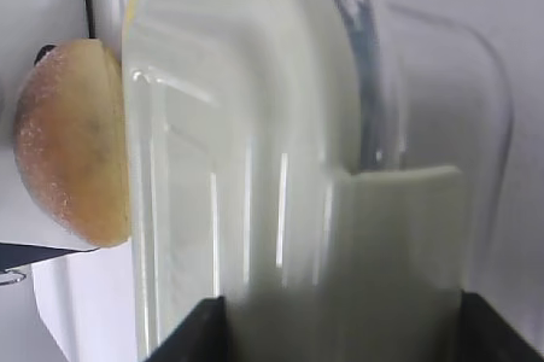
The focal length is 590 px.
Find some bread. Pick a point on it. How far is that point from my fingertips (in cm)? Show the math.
Where the fingertips would meet: at (338, 332), depth ~ 12.1 cm
Bread: at (69, 121), depth ~ 31.0 cm
Ahead = object depth - fingertip depth = 31.0 - 12.1 = 18.9 cm
Right of the fingertips ~ -14.2 cm
Down from the fingertips ~ -7.1 cm
Distance = sqrt(ahead**2 + right**2 + down**2) = sqrt(18.9**2 + (-14.2)**2 + (-7.1)**2) = 24.7 cm
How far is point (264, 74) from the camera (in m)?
0.09
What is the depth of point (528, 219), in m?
0.13
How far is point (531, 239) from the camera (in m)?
0.13
